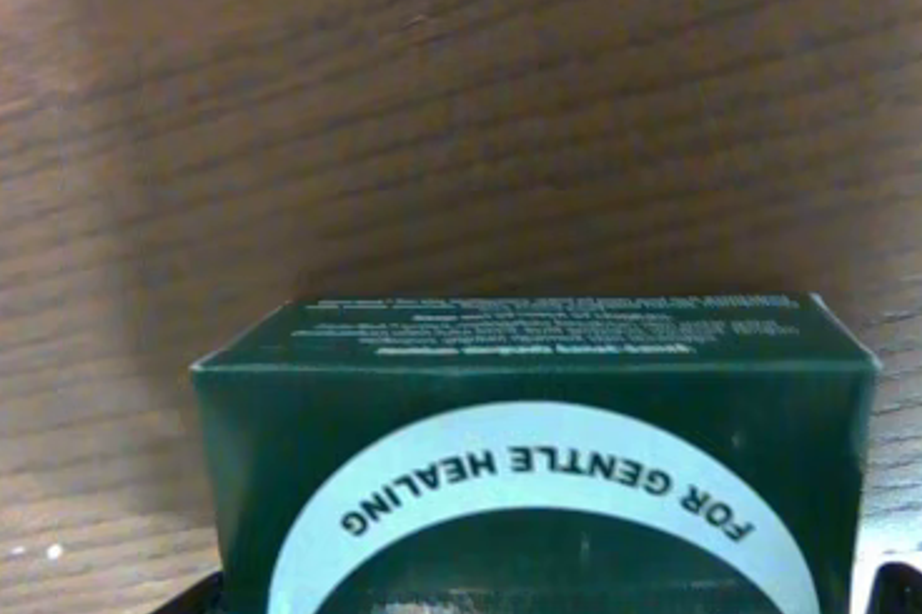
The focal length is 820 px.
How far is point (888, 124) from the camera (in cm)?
9.0
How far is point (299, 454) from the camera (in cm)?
7.7
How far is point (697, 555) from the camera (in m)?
0.077
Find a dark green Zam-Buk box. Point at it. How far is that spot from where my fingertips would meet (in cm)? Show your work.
Where the fingertips would meet: at (536, 610), depth ≈ 9.5 cm
Dark green Zam-Buk box: at (534, 479), depth ≈ 7.6 cm
Ahead = object depth - fingertip depth = 7.6 - 9.5 = -1.9 cm
Right of the fingertips ≈ 0.0 cm
Down from the fingertips ≈ -1.9 cm
Distance = √(ahead² + right² + down²) = √((-1.9)² + 0.0² + (-1.9)²) = 2.7 cm
